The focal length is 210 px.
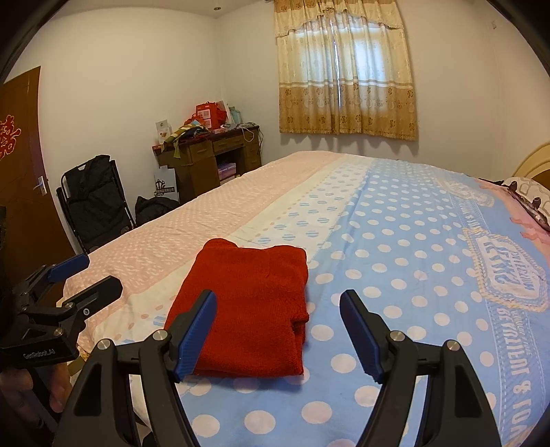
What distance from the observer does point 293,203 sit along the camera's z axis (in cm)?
63.3

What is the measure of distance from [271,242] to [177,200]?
170.2 cm

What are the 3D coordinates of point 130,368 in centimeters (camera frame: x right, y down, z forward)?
(-6.4, 5.6, 6.1)

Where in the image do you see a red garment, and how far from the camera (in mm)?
[250,309], 248 mm

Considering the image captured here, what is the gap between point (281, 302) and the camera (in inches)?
9.97

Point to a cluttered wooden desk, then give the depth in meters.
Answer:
[213, 155], 1.838 meters

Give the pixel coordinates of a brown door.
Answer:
(24, 155)

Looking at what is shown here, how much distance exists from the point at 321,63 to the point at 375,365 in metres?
2.425

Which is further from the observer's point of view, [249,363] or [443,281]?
[443,281]

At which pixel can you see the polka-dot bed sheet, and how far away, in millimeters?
[395,241], 424 millimeters

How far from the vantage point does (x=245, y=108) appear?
89.74 inches

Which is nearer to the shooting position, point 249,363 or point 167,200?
point 249,363

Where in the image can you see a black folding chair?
[96, 203]

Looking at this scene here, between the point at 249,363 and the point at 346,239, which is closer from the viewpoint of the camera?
the point at 249,363

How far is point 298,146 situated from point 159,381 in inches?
95.77

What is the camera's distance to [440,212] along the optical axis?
1.687ft

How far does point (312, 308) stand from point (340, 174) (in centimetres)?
69.9

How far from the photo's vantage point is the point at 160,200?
5.412ft

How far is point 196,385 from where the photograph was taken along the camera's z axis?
19.4 cm

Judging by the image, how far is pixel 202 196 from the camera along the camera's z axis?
76.2cm

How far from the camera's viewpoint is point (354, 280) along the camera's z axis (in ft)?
1.126

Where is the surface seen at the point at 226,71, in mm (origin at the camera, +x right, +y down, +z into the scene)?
(-695, -2216, 2101)
